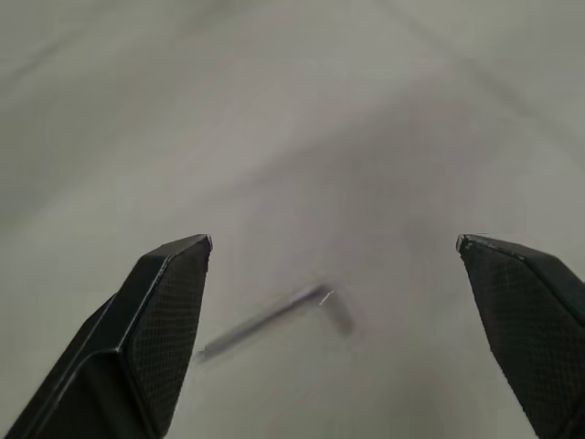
**Find the distance between the spot at <291, 315> and the camera. Give it in centimetres.**
15.0 cm

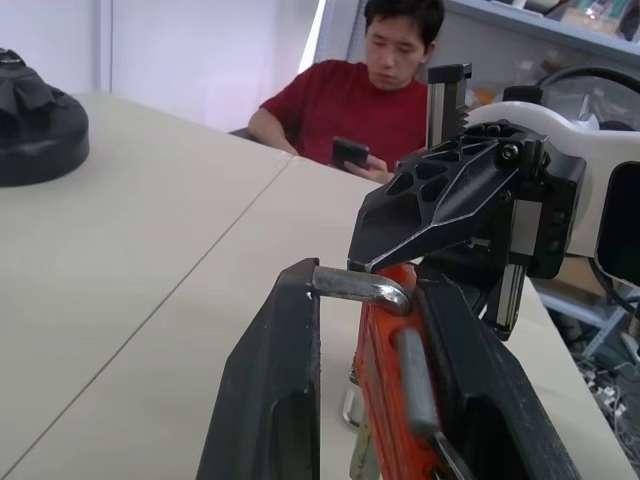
**Find the distance between the spot at <382, 390> and the camera. Give it in centimetres.**
7.0 cm

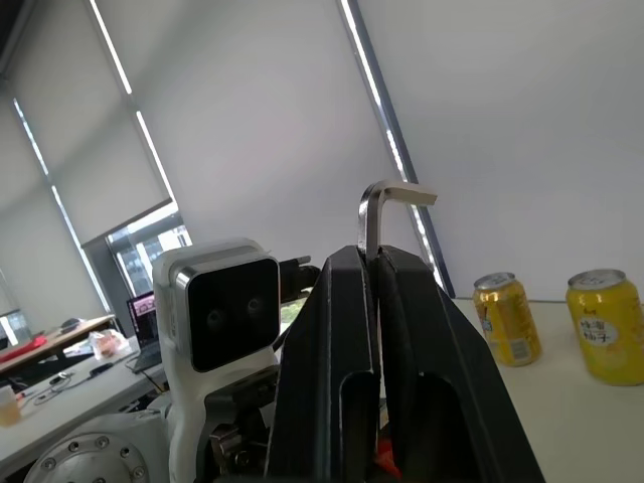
**Find the distance between the spot at <250, 445> and the camera. Give it in centimetres.**
13.7 cm

